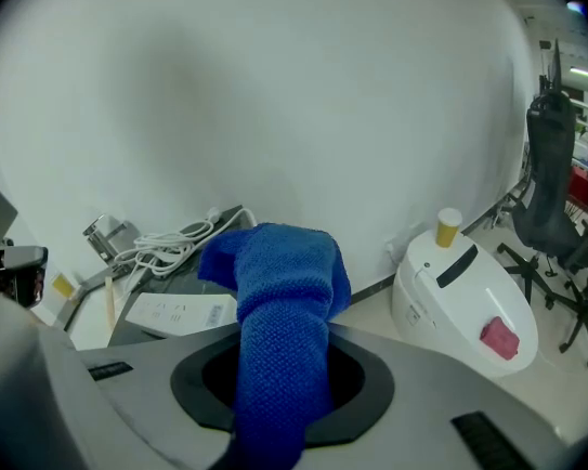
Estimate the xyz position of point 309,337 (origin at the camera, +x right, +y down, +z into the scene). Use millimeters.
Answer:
(7, 42, 61)

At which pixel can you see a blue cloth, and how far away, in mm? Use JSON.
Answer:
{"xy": [278, 307], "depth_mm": 66}

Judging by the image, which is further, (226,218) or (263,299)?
(226,218)

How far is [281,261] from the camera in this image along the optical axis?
7.9cm

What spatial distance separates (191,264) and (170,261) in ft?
0.165

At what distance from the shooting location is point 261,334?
0.195ft

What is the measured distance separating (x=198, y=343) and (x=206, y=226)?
354 millimetres

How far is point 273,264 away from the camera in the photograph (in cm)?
7.9

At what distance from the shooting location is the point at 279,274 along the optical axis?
7.4cm

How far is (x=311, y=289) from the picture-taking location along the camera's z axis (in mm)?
72

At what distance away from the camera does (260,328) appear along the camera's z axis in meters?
0.061

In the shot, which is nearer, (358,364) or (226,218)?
(358,364)

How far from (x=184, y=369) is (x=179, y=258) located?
1.003ft

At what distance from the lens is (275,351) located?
5.5 centimetres

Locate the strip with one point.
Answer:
(181, 309)

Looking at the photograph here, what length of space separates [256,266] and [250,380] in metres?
0.051

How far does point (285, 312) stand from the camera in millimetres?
65

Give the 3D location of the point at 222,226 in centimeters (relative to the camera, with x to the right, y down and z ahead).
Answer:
(-16.2, -1.9, 35.3)
